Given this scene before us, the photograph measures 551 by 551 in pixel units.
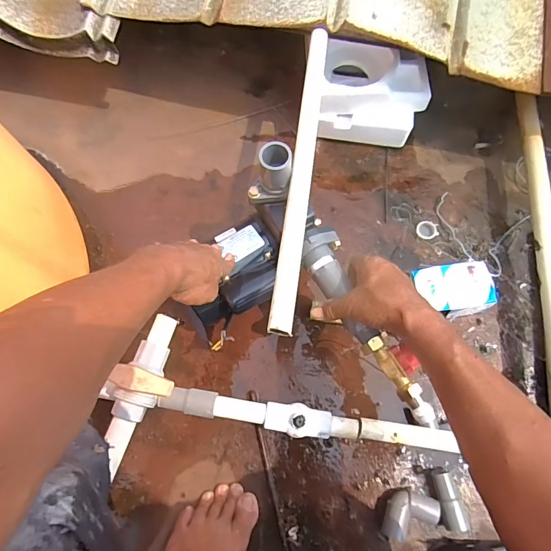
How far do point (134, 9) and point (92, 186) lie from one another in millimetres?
322

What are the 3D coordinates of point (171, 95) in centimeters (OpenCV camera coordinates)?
(-23.7, -41.0, 88.1)

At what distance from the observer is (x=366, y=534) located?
562mm

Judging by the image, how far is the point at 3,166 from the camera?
1.635 ft

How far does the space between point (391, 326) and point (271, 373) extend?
0.282 m

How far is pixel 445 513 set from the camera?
0.549 meters

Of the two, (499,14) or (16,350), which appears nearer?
(16,350)

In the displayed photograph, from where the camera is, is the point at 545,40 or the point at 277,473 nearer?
the point at 277,473

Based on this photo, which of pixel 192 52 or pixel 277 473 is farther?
pixel 192 52

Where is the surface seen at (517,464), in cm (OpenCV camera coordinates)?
(18.2, 14.2, 29.1)

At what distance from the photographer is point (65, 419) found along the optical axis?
21.2 cm

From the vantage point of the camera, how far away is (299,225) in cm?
47.3

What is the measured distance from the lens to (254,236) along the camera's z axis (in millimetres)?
578

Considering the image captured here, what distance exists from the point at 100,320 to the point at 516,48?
0.761 meters

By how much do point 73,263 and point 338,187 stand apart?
48.5 centimetres

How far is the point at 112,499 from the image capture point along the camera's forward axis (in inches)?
22.91

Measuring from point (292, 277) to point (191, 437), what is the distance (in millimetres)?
340

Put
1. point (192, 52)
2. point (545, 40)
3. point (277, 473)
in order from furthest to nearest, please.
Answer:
point (192, 52) > point (545, 40) > point (277, 473)

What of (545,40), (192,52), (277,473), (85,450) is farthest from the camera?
(192,52)

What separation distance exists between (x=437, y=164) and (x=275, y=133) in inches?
13.09

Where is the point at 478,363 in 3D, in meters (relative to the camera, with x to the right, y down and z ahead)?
(0.186, 0.080, 0.355)

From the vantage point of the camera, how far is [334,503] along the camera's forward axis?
0.576 meters

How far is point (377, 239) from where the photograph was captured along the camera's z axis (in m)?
0.718
